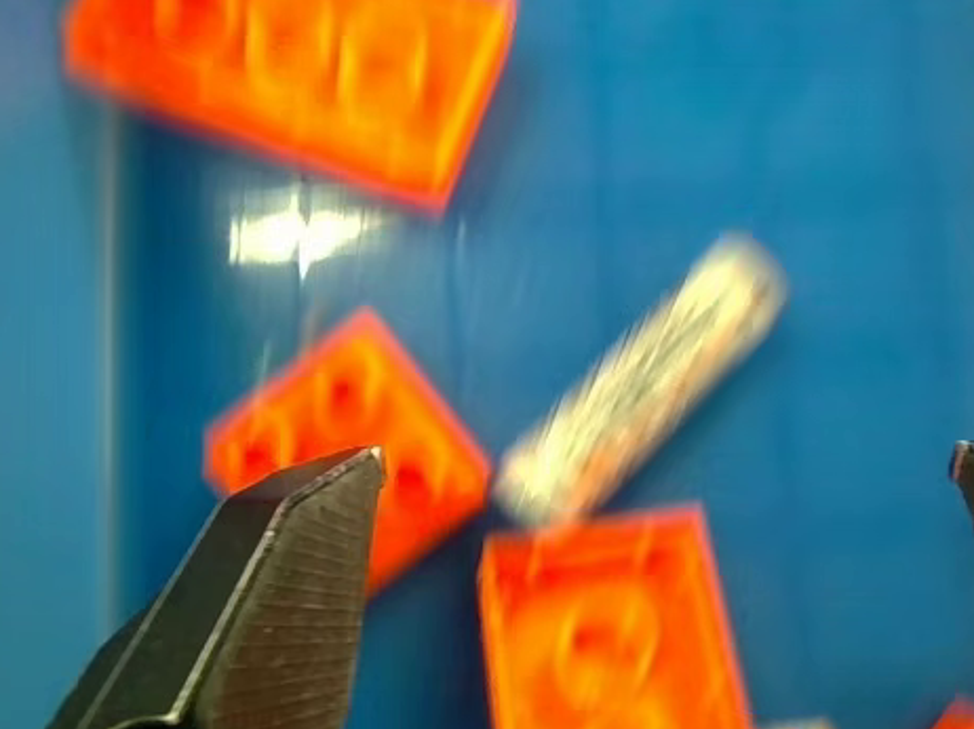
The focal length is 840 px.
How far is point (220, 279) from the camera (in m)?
0.128
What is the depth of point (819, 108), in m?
0.141
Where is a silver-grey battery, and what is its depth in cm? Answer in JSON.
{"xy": [637, 395], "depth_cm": 12.4}
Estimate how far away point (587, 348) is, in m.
0.131
